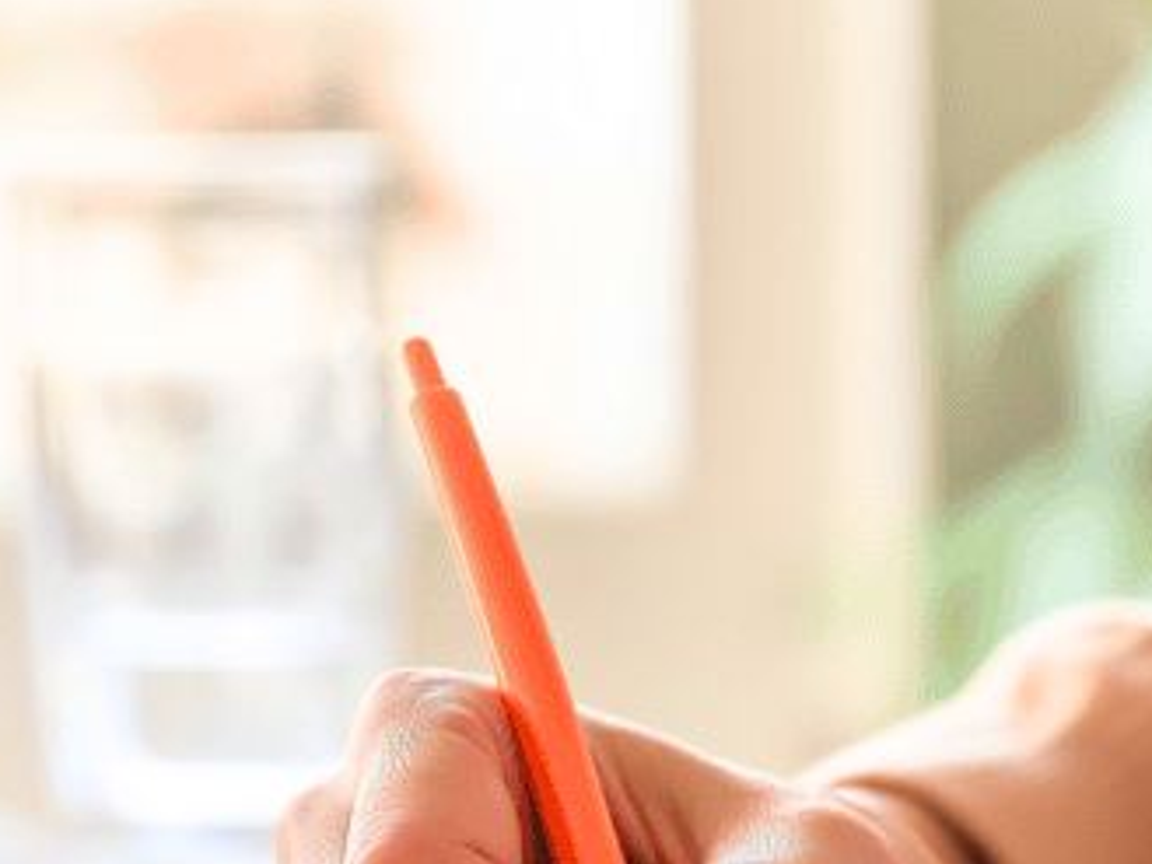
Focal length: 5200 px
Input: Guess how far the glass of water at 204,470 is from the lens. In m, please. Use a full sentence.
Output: Looking through the camera, the glass of water at 204,470 is about 1.076 m away.
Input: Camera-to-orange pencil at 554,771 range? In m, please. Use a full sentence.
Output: The distance between the lens and the orange pencil at 554,771 is 0.651 m.
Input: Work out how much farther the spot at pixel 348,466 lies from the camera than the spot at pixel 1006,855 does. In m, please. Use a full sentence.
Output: Behind the spot at pixel 1006,855, at a greater camera distance, sits the spot at pixel 348,466, by 0.355 m.
